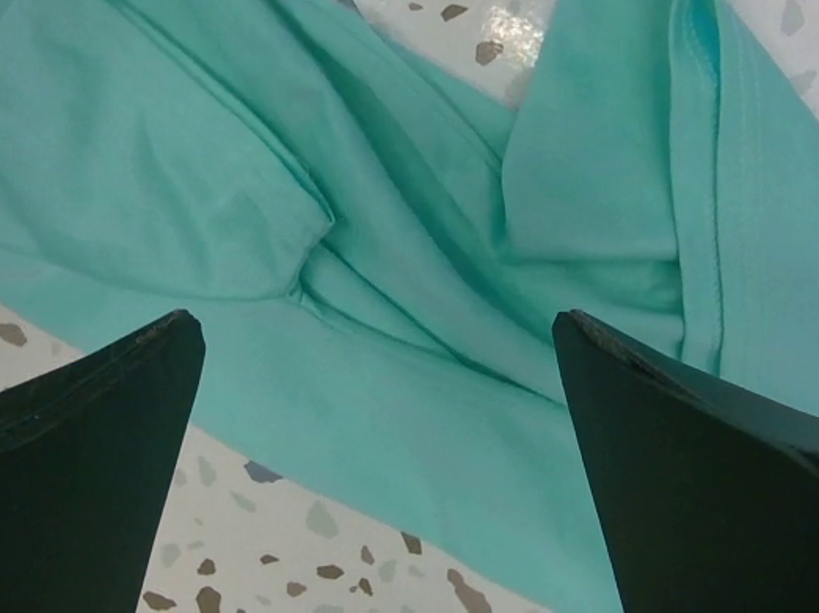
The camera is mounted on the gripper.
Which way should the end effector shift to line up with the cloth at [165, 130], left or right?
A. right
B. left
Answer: B
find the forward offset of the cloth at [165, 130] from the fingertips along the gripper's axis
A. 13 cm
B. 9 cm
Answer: A
